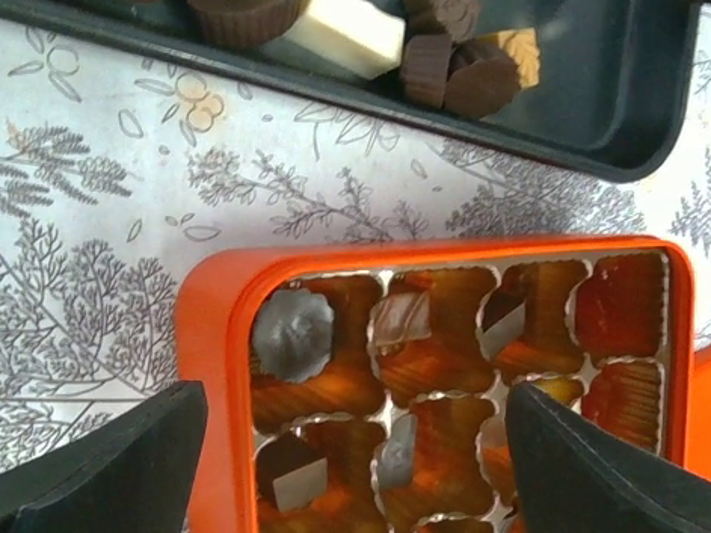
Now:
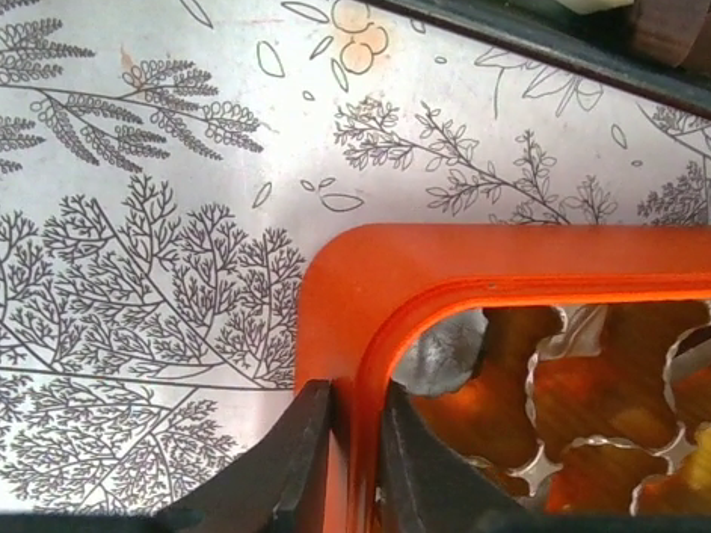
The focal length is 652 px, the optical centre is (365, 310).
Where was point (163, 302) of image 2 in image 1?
[56, 327]
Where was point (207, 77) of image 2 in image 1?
[80, 139]
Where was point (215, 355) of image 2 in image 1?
[106, 371]
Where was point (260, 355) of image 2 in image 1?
[146, 368]
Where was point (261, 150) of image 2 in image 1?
[130, 194]
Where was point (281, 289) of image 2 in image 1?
[159, 308]
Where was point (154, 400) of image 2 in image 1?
[54, 417]
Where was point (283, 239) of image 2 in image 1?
[155, 266]
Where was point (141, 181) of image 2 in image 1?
[30, 225]
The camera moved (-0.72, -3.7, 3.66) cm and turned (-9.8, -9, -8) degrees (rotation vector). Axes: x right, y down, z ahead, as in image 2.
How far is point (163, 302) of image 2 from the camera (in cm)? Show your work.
Same point in image 1: (56, 327)
Lens distortion: small
Without the rotation = (56, 327) rotated by (9.8, 9, 8) degrees = (178, 183)
Parallax in y = 183 − 302 = -119 px
Pixels from centre = 183 − 310 = -127 px
Depth = (focal length × move down − pixels from centre × move ahead) ÷ parallax = (652 × (-3.7) − (-127) × 3.66) ÷ (-119) = (-2412.4 − (-464.82)) ÷ (-119) = -1947.58 ÷ (-119) = 16.4 cm
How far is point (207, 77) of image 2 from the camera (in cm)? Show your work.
Same point in image 1: (80, 139)
Lens distortion: small
Without the rotation = (80, 139) rotated by (9.8, 9, 8) degrees = (215, -7)
Parallax in y = -7 − 77 = -84 px
Pixels from centre = -7 − 310 = -317 px
Depth = (focal length × move down − pixels from centre × move ahead) ÷ parallax = (652 × (-3.7) − (-317) × 3.66) ÷ (-84) = (-2412.4 − (-1160.22)) ÷ (-84) = -1252.18 ÷ (-84) = 14.9 cm
